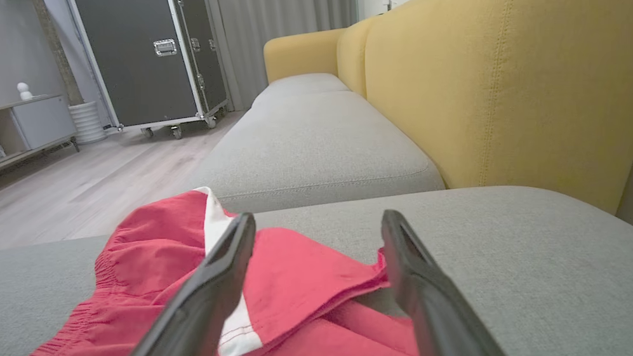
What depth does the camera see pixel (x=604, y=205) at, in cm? 57.7 centimetres
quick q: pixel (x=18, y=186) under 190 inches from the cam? yes
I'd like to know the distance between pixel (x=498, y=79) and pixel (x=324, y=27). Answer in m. 3.168 metres
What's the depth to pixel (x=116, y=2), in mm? 2198 millimetres
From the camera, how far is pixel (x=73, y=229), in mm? 1299 millimetres
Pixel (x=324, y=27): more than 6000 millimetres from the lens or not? no
